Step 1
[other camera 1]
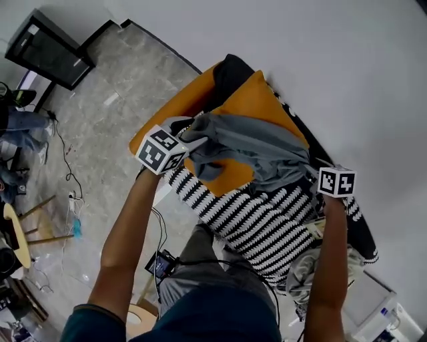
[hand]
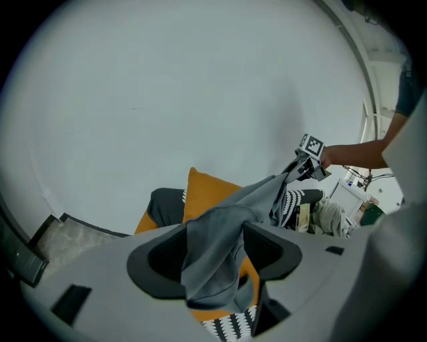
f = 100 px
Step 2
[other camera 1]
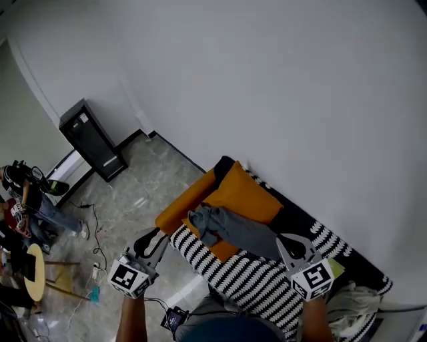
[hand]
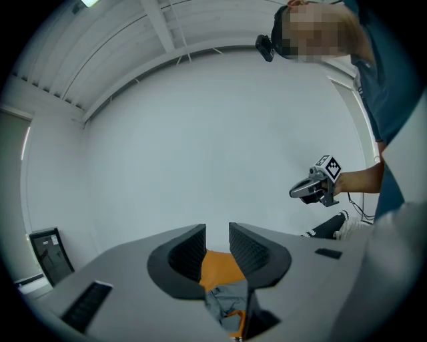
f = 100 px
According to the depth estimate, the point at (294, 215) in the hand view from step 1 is 61.6 centimeters from the camera.
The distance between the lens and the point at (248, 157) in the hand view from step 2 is 69.1 centimeters.
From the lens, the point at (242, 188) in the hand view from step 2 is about 68.2 centimeters away.
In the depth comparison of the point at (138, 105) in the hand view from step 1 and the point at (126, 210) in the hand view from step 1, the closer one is the point at (138, 105) in the hand view from step 1.
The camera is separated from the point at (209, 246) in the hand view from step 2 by 67.0 centimeters.
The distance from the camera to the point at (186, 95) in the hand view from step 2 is 75.9 centimeters.
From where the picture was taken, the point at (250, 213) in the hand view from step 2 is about 65.8 centimeters away.
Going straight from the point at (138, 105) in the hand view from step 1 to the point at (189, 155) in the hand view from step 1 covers 31.9 centimeters.
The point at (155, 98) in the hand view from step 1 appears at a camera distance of 32.5 centimeters.
